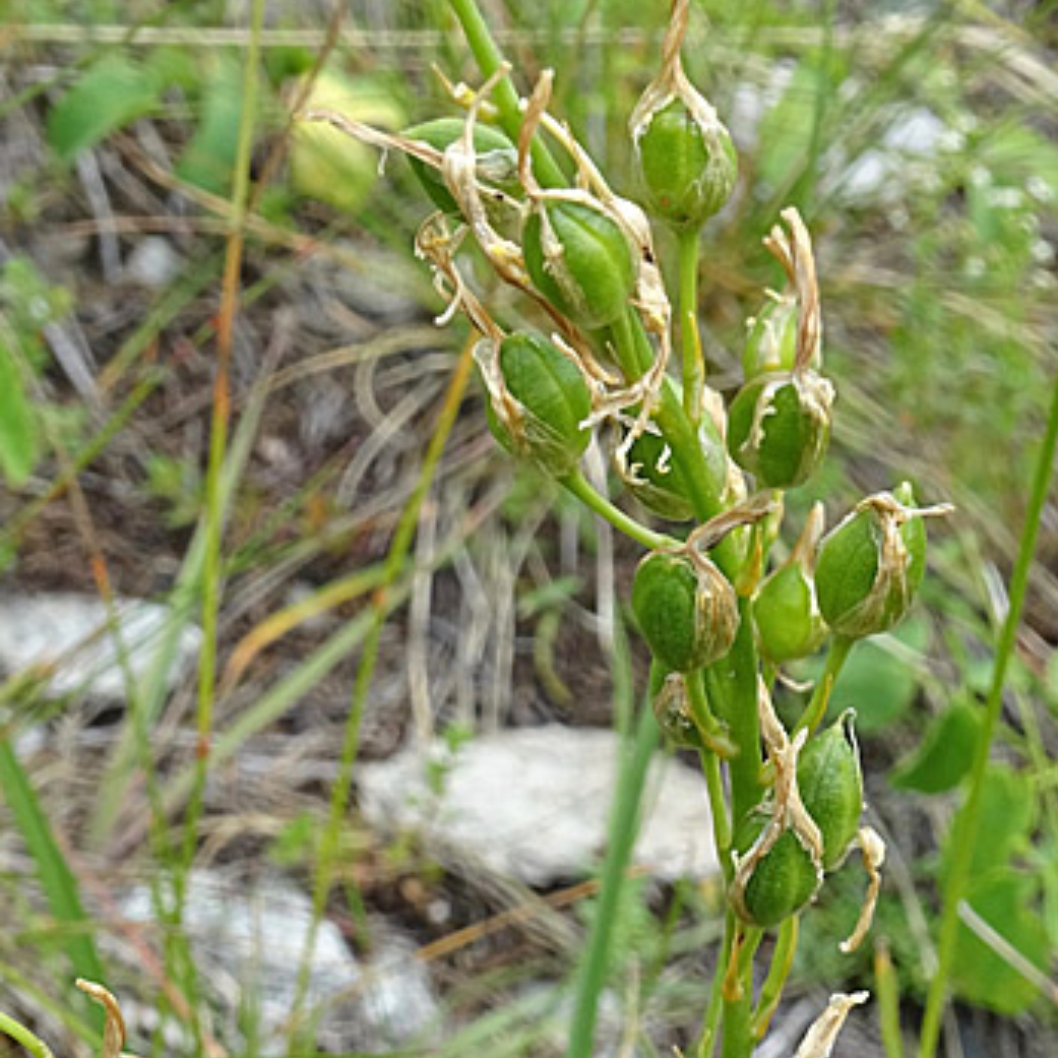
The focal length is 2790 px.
- How far off is the plant stem at (586,1001) from whoever took this picture? No need to be exact. Tell me briefly.
- Roughly 8 inches from the viewpoint.
- The pale gray stone at (535,806) is how far from the camera? No need to be exact. Tell me briefly.
- Depth: 11 inches.
- How far off is the green seed capsule at (873,565) from whoever took this picture? No need to be exact. Tell me briefly.
- The green seed capsule at (873,565) sits about 6 inches away.
